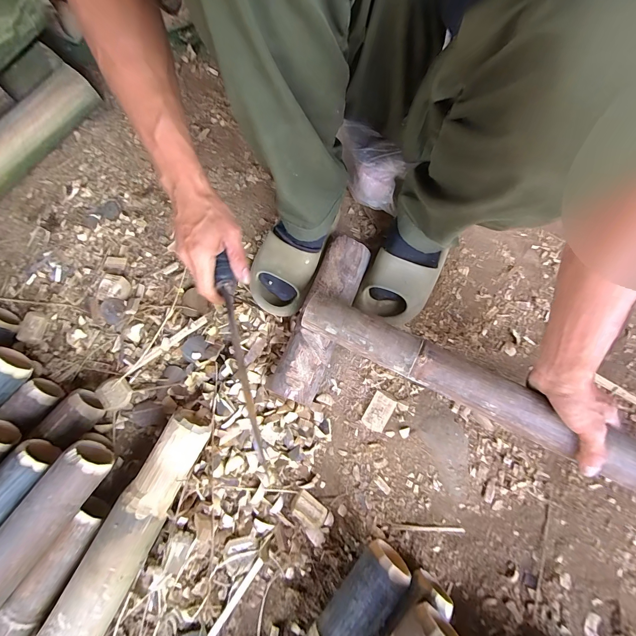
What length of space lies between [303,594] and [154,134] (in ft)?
1.96

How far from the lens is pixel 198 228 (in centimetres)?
33.4

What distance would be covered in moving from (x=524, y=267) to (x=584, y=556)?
0.43 meters

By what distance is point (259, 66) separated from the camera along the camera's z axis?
224mm

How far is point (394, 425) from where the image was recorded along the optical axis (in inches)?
18.90

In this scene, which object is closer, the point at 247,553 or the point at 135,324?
the point at 247,553

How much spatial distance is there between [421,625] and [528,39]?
49.1 cm

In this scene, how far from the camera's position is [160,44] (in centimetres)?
30.6

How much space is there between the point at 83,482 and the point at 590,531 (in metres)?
0.68

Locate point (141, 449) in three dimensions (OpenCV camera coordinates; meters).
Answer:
(-0.274, 0.204, 0.482)

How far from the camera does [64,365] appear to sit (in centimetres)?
51.5

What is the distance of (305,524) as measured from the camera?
1.467 ft

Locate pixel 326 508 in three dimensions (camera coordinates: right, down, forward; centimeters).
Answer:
(1.3, 28.2, 45.9)

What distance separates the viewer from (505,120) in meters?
0.17

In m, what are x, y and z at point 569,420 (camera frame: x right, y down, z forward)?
(0.279, 0.113, 0.342)

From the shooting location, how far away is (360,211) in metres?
0.58

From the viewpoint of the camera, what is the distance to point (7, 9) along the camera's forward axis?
0.54m

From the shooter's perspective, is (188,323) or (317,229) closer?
(317,229)

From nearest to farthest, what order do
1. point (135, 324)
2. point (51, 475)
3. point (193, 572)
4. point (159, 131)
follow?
point (159, 131) < point (51, 475) < point (193, 572) < point (135, 324)

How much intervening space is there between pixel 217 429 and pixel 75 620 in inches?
10.11

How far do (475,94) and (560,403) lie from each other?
33.5cm

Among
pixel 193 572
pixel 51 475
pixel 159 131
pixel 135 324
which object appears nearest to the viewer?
pixel 159 131

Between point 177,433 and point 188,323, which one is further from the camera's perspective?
point 188,323
